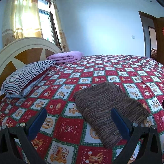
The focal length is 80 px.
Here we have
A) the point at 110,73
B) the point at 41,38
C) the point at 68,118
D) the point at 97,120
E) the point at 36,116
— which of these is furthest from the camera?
the point at 41,38

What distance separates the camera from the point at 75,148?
0.155m

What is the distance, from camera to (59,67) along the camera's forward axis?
3.180 feet

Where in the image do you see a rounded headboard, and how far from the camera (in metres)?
(21, 50), 0.685 metres

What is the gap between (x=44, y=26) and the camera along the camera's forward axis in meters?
1.218

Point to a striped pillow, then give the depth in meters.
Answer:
(27, 76), 0.452 meters

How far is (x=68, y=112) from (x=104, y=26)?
2.357 metres

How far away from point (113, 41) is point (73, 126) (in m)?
2.327

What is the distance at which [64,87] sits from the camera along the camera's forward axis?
0.473 metres

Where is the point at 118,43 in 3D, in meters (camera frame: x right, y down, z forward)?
(1.079, -1.138, 1.882)

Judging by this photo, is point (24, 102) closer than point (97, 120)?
No

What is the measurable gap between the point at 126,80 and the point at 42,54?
1213 millimetres

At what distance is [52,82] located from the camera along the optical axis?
58.2 centimetres

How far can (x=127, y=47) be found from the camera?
73.46 inches

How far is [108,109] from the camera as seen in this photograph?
0.788 feet

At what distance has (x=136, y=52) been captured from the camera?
6.073ft

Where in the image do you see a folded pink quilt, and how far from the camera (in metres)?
(66, 56), 1.066 metres

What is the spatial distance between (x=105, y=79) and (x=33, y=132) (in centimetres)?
49.0

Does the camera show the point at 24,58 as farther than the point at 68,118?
Yes

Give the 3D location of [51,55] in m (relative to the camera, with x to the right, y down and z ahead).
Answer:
(-0.490, -0.423, 1.117)

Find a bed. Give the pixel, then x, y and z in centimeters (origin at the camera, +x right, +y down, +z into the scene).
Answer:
(106, 70), at (19.9, -9.5, 61.1)
